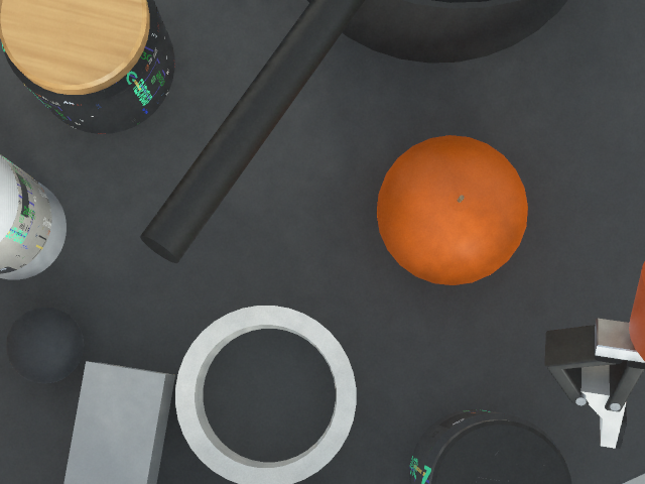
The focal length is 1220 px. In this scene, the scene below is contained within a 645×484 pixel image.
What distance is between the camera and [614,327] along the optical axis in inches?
21.62

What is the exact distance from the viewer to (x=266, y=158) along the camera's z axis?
71.3 cm

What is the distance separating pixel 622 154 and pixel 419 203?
148 mm

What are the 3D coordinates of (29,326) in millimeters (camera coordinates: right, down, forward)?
(-160, 46, 661)

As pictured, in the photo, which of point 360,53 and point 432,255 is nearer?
point 432,255

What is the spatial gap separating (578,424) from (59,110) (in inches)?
13.32

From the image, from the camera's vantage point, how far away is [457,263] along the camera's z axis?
643mm

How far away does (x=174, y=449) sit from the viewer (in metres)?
0.694

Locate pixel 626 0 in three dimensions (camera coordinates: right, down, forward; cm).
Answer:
(17.9, -14.2, 72.5)

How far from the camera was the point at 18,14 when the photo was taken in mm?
617

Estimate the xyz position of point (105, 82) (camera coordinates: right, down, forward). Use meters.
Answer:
(-0.110, -0.081, 0.616)

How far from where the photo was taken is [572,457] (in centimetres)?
69.4

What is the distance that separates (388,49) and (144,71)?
15.1 centimetres

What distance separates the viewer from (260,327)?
26.81 inches

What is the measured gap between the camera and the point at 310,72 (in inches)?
23.60

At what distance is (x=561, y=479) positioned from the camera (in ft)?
1.924

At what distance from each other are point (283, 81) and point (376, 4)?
75mm

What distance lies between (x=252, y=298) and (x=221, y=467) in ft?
0.345

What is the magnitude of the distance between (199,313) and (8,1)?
8.05 inches
